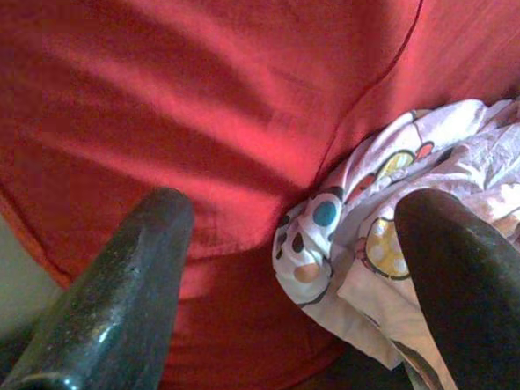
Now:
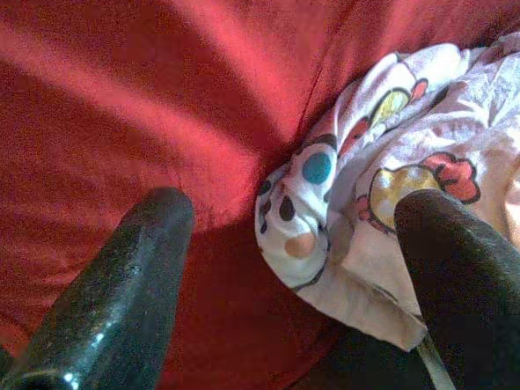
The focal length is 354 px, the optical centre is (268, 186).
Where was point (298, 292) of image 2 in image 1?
[303, 308]
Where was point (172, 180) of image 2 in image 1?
[210, 222]
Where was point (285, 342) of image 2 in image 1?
[295, 346]
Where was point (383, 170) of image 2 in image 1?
[380, 219]
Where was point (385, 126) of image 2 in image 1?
[391, 179]
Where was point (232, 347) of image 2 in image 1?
[249, 344]
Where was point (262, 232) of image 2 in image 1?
[277, 258]
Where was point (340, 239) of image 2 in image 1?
[343, 268]
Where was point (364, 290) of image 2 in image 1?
[357, 315]
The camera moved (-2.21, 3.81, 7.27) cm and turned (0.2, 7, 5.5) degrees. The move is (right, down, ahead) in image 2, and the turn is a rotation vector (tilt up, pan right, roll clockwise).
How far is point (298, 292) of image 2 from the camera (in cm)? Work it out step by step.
Match in image 1: (303, 308)
Lens distortion: small
Without the rotation = (303, 308) rotated by (-0.2, -7, -5.5) degrees = (271, 307)
Disparity in x = 271 - 298 = -27 px
Pixels from centre = 271 - 268 = 3 px
Depth = (focal length * move right - pixels from centre * move ahead) / disparity = (354 * (-2.21) - 3 * 7.27) / (-27) = (-782.34 - 21.81) / (-27) = -804.15 / (-27) = 29.8 cm
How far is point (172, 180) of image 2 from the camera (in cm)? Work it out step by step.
Match in image 1: (210, 222)
Lens distortion: small
Without the rotation = (210, 222) rotated by (-0.2, -7, -5.5) degrees = (168, 232)
Disparity in y = 232 - 180 = 52 px
Pixels from centre = 232 - 186 = 46 px
Depth = (focal length * move down - pixels from centre * move ahead) / disparity = (354 * 3.81 - 46 * 7.27) / 52 = (1348.74 - 334.42) / 52 = 1014.32 / 52 = 19.5 cm
